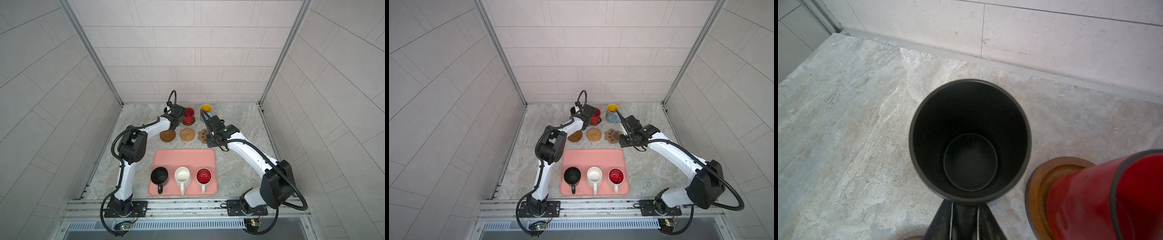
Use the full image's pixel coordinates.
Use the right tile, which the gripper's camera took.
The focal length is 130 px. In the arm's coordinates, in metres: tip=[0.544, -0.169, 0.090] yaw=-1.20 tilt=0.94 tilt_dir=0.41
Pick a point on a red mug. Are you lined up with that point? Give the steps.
Red mug: at (1090, 197)
Where the gripper would land if it went straight down: (965, 203)
Gap right in the image ≈ 0.086 m
Gap up in the image ≈ 0.004 m
Image right, in the arm's axes = (cos(yaw), sin(yaw)) = (cos(-1.20), sin(-1.20)) = (0.362, -0.932)
Image up, in the arm's axes = (-sin(yaw), cos(yaw)) = (0.932, 0.362)
Move = gap right × image right + gap up × image up = 0.086 × (0.362, -0.932) + 0.004 × (0.932, 0.362) = (0.035, -0.079) m
New position = tip + move = (0.544, -0.169) + (0.035, -0.079) = (0.579, -0.248) m
Distance to move = √(0.035² + (-0.079)²) = 0.086 m
Lined up (within 0.02 m)? 0.086 ≥ 0.02, so no
